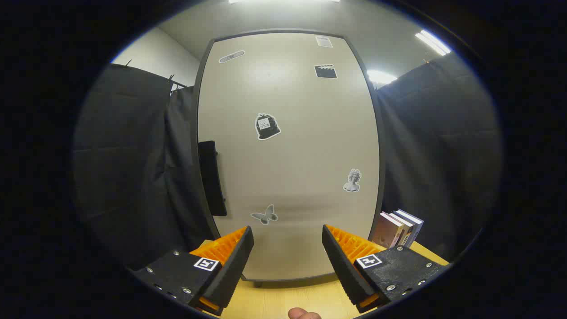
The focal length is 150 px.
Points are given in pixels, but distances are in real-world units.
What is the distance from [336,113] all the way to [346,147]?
7.1 cm

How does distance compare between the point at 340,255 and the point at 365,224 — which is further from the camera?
the point at 365,224

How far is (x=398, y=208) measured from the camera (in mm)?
641

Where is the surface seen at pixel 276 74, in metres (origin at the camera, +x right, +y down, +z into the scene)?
(-0.014, -0.182, 0.232)

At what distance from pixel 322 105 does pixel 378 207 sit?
0.262 m

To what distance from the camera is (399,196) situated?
2.129ft

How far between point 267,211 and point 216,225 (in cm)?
11.1

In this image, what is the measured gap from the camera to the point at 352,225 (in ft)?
0.826

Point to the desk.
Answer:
(285,301)

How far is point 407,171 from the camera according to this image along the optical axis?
0.620 meters

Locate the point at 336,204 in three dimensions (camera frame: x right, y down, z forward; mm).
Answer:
(98, 95, 250)

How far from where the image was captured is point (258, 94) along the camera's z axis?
234mm

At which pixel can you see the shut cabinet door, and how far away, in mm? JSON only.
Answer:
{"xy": [289, 156], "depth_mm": 244}

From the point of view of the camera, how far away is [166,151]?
828mm

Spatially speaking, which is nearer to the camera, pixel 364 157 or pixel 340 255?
pixel 340 255

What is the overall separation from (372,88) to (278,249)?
0.435 meters

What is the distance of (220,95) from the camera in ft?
0.755

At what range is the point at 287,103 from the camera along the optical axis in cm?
23.8
